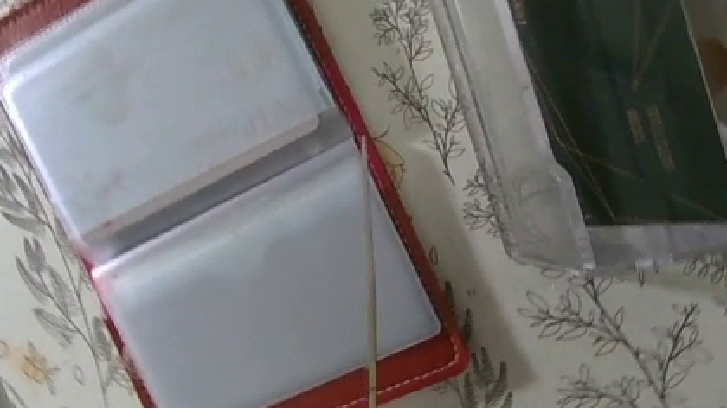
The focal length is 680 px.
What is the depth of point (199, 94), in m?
0.199
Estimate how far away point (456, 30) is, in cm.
19.1
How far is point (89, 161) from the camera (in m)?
0.208
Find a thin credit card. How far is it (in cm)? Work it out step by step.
Position in the image: (604, 33)
Edge pixels: (528, 61), (682, 15)
Size in the image = sqrt((682 - 528)^2 + (61 - 15)^2) = 161 px
True size ≈ 3.5 cm
Depth = focal length * true size / size in the image = 680 * 3.5 / 161 = 14.8 cm
